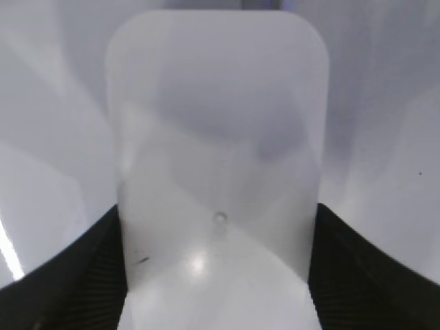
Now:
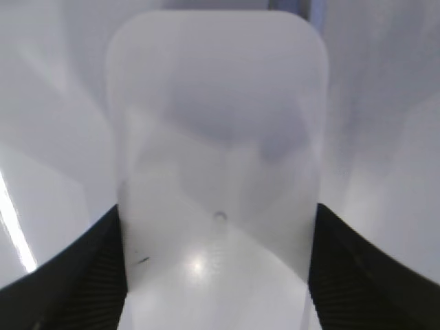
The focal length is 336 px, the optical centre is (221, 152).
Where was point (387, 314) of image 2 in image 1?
on the gripper
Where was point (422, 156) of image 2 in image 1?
[400, 150]
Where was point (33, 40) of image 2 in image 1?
[11, 31]
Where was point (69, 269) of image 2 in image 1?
on the gripper
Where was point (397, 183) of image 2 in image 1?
[377, 177]
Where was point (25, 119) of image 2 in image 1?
[3, 111]
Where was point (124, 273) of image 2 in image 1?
on the gripper
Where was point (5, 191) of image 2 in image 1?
out of view
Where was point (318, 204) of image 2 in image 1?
on the gripper
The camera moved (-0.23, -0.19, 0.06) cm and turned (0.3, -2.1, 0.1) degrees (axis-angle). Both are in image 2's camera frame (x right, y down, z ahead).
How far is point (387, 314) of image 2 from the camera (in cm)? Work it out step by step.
Match in image 1: it moves with the camera, so can't triangulate
Depth ≈ 6.5 cm
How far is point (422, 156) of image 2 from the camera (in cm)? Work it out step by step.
Match in image 1: (400, 150)
Lens distortion: small
Without the rotation = (400, 150) rotated by (-0.3, 2.1, -0.1) degrees = (416, 151)
Shift in x = 416 - 422 = -6 px, too small to triangulate
Depth ≈ 16.1 cm
